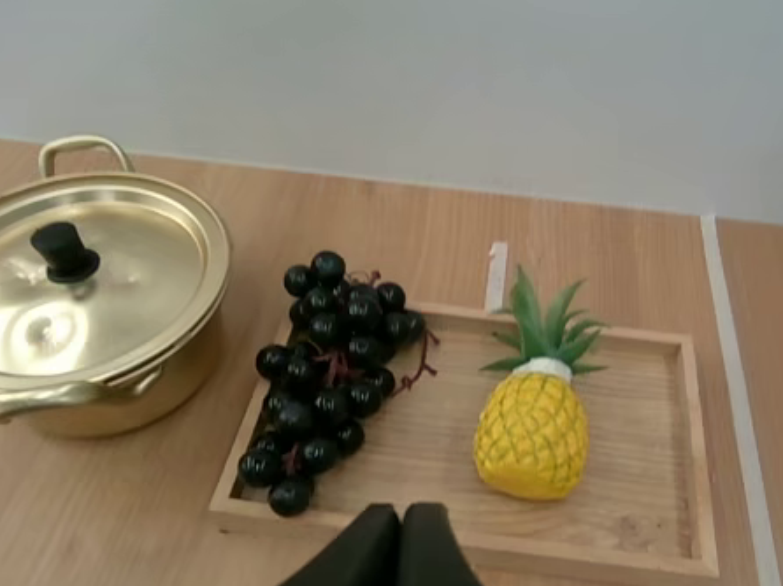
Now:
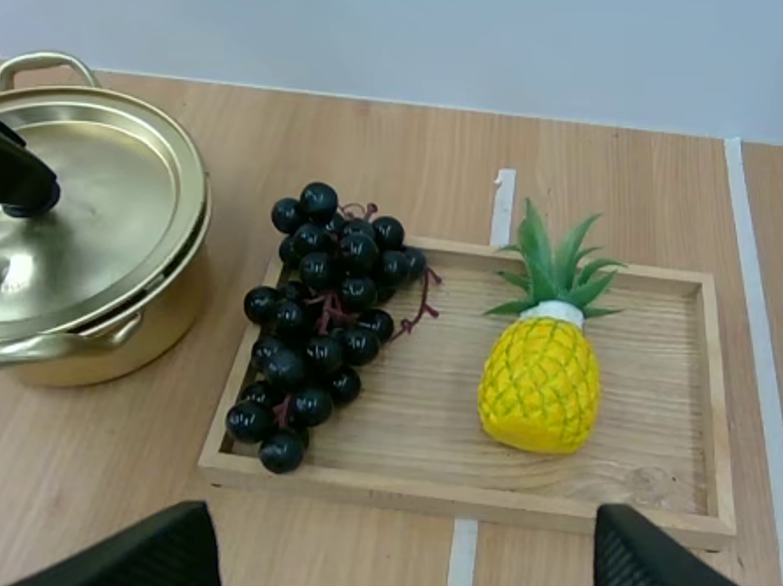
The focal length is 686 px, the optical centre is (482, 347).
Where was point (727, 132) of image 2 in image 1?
[703, 209]
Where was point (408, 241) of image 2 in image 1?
[409, 305]
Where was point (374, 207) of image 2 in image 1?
[378, 274]
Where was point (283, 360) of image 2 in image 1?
[292, 411]
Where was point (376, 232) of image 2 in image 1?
[380, 296]
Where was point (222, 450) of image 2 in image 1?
[232, 495]
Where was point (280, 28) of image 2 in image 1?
[294, 116]
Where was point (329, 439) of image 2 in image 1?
[333, 487]
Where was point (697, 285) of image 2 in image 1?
[677, 345]
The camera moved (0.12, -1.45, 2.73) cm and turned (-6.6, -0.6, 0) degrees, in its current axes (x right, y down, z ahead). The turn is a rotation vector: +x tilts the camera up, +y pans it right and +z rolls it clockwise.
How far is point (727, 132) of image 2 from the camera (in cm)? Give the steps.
Match in image 1: (703, 209)
Lens distortion: small
Corrected for the turn = (703, 209) rotated by (6.6, 0.6, 0) degrees = (718, 124)
Parallax in x = 718 - 727 = -9 px, too small to triangulate
Depth: about 49.8 cm
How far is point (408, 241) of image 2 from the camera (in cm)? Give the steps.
Match in image 1: (409, 305)
Lens distortion: small
Corrected for the turn = (409, 305) rotated by (6.6, 0.6, 0) degrees = (415, 225)
Parallax in y = 225 - 241 = -16 px
Pixels from centre = 225 - 347 = -122 px
Depth = (focal length * move down - pixels from centre * move ahead) / parallax = (686 * (-1.45) - (-122) * 2.73) / (-16) = (-994.7 - (-333.06)) / (-16) = -661.64 / (-16) = 41.4 cm
